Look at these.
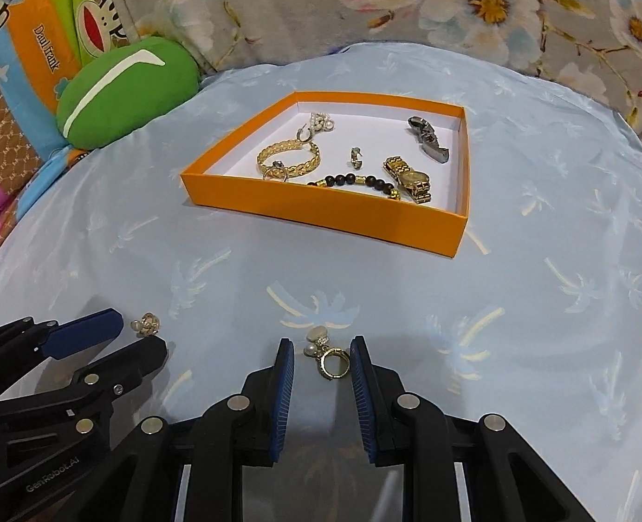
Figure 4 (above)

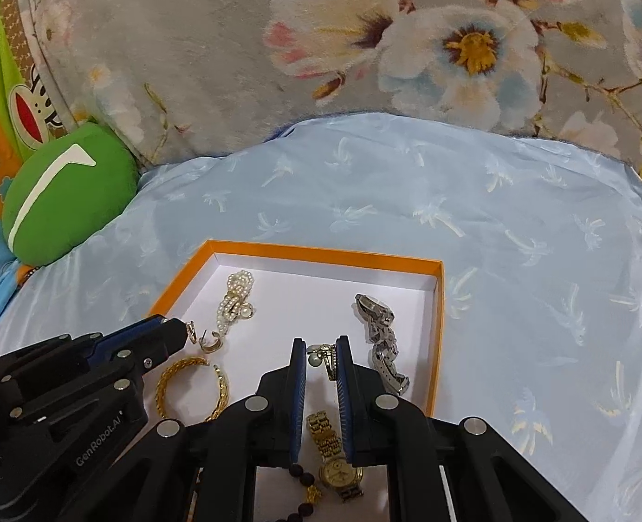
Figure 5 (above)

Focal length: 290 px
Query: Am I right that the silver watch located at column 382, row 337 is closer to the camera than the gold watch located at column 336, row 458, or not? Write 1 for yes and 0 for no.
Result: 0
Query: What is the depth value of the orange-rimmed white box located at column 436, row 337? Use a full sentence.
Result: The scene depth at the orange-rimmed white box located at column 436, row 337 is 16.0 cm.
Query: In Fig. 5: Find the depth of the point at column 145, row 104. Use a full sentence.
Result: The point at column 145, row 104 has a depth from the camera of 38.2 cm.
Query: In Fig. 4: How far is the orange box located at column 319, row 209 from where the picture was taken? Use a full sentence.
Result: The estimated depth of the orange box located at column 319, row 209 from the camera is 17.5 cm.
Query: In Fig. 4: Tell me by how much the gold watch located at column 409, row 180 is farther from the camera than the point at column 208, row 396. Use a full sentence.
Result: Seen from the camera, the gold watch located at column 409, row 180 lies further off than the point at column 208, row 396 by about 7.5 cm.
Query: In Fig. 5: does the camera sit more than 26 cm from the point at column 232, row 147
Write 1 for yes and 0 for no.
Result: 1
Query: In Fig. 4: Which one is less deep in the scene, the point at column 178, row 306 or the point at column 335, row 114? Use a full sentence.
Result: When the point at column 178, row 306 and the point at column 335, row 114 are compared by distance to the camera, the closer is the point at column 178, row 306.
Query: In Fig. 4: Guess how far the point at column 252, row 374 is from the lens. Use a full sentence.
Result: From the lens, the point at column 252, row 374 is about 9.3 cm away.
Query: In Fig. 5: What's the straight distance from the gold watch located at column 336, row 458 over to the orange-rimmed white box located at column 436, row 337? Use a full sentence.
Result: The orange-rimmed white box located at column 436, row 337 lies at a distance from the gold watch located at column 336, row 458 of about 9.1 cm.
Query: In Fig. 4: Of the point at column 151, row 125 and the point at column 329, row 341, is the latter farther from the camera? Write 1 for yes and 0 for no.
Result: 0
